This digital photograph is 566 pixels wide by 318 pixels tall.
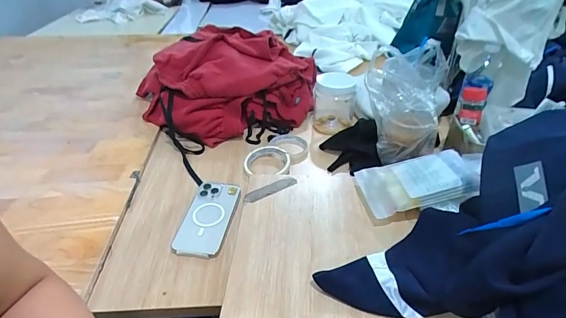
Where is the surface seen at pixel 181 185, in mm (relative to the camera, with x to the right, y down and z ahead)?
(-197, 52, 673)

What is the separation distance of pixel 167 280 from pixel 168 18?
143.4cm

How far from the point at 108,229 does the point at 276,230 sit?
0.280 m

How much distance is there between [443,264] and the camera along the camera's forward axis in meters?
0.407

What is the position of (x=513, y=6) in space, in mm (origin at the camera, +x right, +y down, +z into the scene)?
(439, -289, 660)

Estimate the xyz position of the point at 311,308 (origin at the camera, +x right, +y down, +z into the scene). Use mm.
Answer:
(35, 185, 431)

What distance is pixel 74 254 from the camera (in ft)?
1.762

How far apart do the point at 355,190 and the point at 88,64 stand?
3.373 feet

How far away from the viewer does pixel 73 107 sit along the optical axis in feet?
2.871

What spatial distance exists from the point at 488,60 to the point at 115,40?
1273 millimetres

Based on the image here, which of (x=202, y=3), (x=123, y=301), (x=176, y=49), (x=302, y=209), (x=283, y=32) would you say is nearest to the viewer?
(x=123, y=301)

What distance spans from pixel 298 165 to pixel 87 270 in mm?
417

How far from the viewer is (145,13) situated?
1570 mm

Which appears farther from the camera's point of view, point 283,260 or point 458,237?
point 283,260

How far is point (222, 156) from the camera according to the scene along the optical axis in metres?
0.761

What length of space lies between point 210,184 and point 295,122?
29.5cm

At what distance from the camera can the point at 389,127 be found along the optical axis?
0.645m

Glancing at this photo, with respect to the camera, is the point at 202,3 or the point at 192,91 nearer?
the point at 192,91

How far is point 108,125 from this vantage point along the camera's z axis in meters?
0.832

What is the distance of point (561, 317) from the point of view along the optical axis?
11.89 inches

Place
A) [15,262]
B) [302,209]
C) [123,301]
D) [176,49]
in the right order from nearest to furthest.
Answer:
1. [15,262]
2. [123,301]
3. [302,209]
4. [176,49]

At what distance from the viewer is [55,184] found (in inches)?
25.69

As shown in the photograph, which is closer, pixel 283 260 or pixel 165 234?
pixel 283 260
